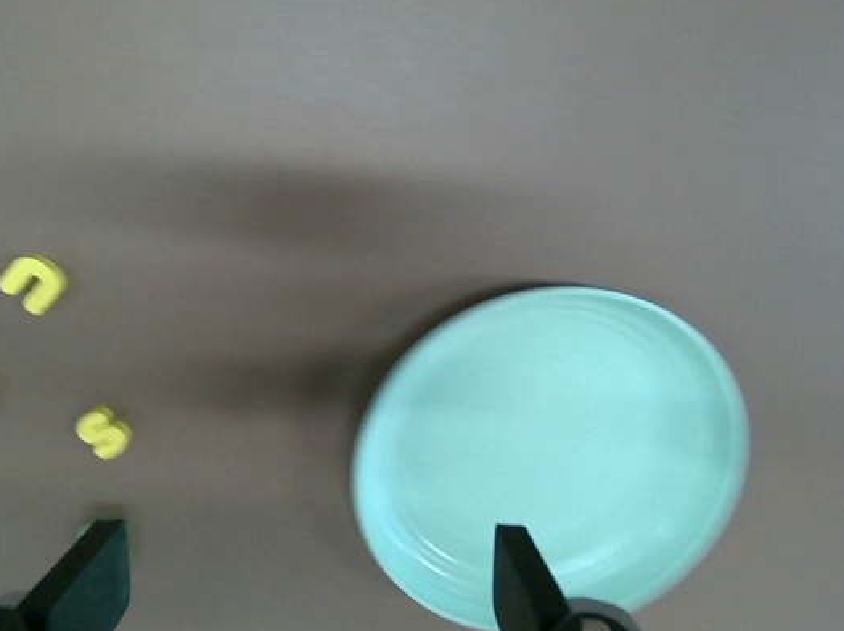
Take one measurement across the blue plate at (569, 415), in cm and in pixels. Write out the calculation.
Actual size ≈ 19.9 cm
Opposite edges: (353, 484), (745, 424)
Apparent size = √((745 − 353)² + (484 − 424)²) = 397 px
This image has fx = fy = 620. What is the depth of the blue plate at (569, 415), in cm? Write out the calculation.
Depth = focal length × actual size / apparent size = 620 × 19.9 / 397 = 31.1 cm
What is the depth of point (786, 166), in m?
0.30
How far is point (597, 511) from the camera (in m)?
0.34
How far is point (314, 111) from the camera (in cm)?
28.3
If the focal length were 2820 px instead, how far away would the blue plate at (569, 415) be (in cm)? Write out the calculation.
Depth = focal length × actual size / apparent size = 2820 × 19.9 / 397 = 141.4 cm
